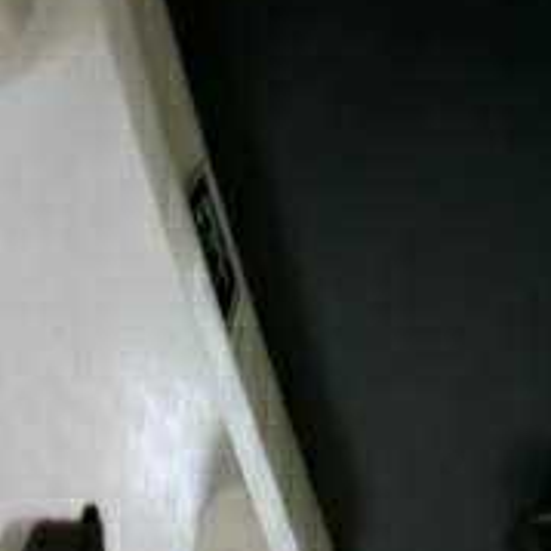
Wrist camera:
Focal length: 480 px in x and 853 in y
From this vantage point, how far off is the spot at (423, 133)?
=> The spot at (423, 133) sits about 0.138 meters away.
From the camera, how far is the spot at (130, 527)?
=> I'd estimate 0.159 meters.
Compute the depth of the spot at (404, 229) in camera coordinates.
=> Approximately 0.142 meters.
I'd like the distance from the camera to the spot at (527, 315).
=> 0.145 meters.
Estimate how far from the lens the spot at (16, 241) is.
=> Roughly 0.143 meters from the viewpoint.
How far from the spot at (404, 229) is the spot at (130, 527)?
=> My estimate is 0.103 meters.
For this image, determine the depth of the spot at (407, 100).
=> The spot at (407, 100) sits about 0.136 meters away.
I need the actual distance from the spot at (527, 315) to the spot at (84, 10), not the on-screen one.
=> Just about 0.134 meters.
